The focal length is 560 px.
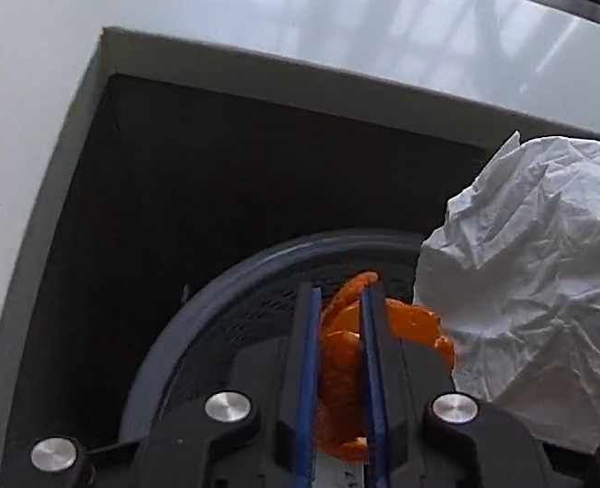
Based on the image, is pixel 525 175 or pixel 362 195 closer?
pixel 525 175

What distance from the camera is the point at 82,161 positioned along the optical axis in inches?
11.05

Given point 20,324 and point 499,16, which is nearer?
point 20,324

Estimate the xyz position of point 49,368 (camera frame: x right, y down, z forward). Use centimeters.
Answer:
(-13.4, 7.0, 27.5)

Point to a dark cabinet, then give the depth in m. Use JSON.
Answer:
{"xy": [247, 175], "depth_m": 0.380}

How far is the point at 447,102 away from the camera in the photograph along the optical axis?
27.1 centimetres

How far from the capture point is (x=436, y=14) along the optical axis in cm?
28.9

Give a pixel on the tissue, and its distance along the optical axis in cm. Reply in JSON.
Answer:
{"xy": [559, 304], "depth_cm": 17.2}

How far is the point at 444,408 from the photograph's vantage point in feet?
0.266

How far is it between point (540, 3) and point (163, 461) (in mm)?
345

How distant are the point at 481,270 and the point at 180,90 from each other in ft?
0.643

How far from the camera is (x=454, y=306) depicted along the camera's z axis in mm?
205

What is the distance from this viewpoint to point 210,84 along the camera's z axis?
0.282m

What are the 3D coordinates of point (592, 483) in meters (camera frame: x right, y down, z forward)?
(0.041, 0.036, 0.067)

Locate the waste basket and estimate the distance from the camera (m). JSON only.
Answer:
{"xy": [194, 351], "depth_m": 0.279}

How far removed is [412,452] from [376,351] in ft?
0.083

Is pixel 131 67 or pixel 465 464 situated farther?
pixel 131 67

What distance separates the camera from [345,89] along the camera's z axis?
27.4 centimetres

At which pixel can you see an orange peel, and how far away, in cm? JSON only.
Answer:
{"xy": [340, 378], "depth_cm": 11.5}

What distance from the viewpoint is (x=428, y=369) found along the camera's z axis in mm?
95

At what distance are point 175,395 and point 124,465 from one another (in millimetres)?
207
